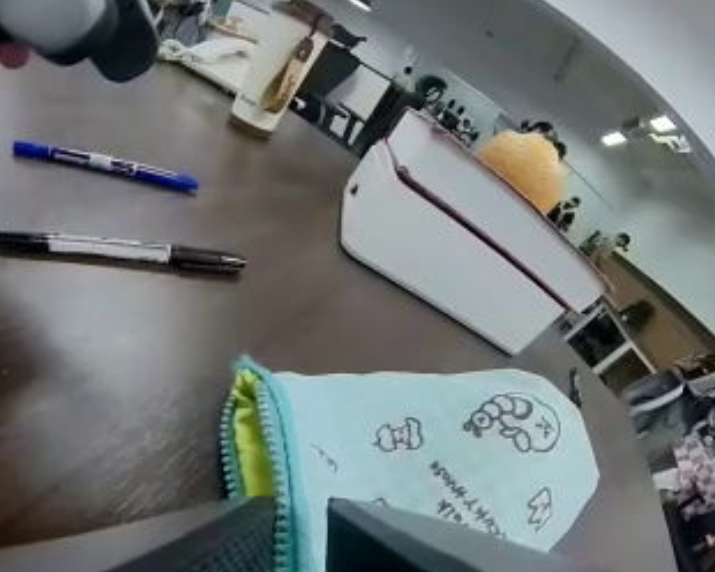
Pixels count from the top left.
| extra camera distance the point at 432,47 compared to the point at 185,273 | 4410 millimeters |
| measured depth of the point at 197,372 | 146 millimeters |
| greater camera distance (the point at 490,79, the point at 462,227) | the point at 490,79 |
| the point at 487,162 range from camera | 370 millimeters |
